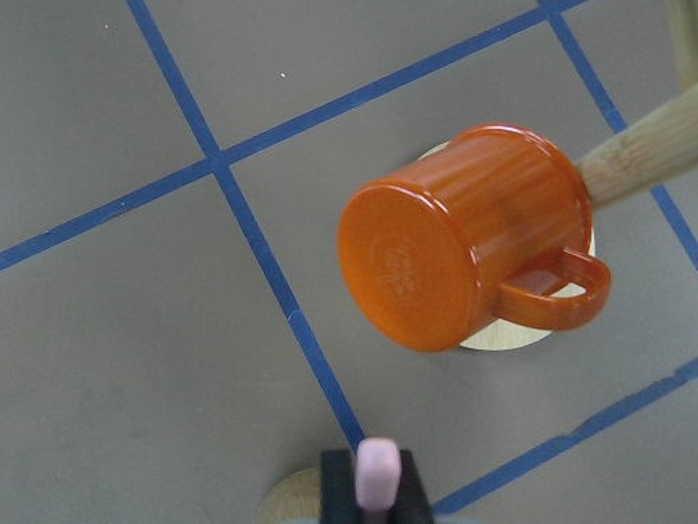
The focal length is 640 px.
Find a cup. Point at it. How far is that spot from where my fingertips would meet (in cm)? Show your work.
Where the fingertips would meet: at (366, 490), depth: about 16.0 cm
Cup: at (461, 240), depth: about 20.6 cm
Forward = object depth - fingertip depth = 20.6 - 16.0 = 4.6 cm
Right of the fingertips: about 3.4 cm
Down from the fingertips: about -6.3 cm
Total distance = sqrt(forward^2 + right^2 + down^2) = sqrt(4.6^2 + 3.4^2 + (-6.3)^2) = 8.5 cm
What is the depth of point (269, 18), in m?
0.400
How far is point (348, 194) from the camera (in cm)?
38.5
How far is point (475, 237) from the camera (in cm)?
20.8
